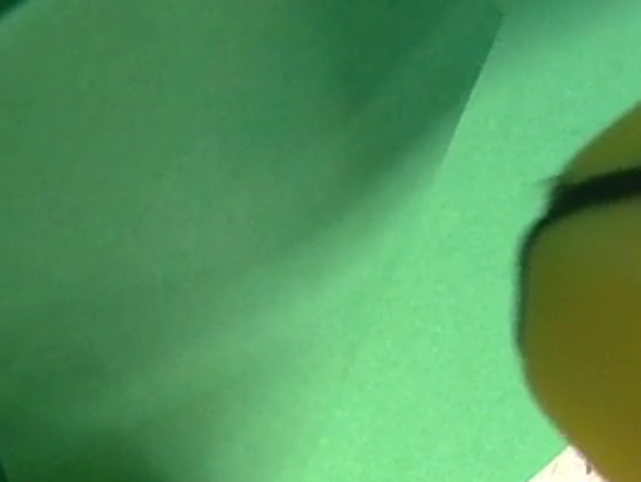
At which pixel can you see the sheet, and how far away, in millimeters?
(243, 219), 81 millimeters

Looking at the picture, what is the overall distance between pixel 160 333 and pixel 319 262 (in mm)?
19

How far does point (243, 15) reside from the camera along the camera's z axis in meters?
0.08

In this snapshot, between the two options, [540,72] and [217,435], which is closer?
[217,435]

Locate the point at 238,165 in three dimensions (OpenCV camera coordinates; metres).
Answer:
(-0.007, -0.006, 0.079)

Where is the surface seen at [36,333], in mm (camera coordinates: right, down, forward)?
(-23, 7, 72)

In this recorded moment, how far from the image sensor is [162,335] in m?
0.08

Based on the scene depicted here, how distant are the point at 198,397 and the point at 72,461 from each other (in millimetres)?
13

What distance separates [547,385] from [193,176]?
0.03 meters

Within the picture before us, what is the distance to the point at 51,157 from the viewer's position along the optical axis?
0.226 feet

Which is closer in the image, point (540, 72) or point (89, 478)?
point (89, 478)

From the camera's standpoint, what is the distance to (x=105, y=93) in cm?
7.0

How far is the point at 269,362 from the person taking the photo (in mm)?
89

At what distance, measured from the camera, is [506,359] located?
0.12m

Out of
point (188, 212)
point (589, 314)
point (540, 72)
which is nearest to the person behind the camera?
point (589, 314)

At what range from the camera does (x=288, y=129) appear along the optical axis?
8.2 cm

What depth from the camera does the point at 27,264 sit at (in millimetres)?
70
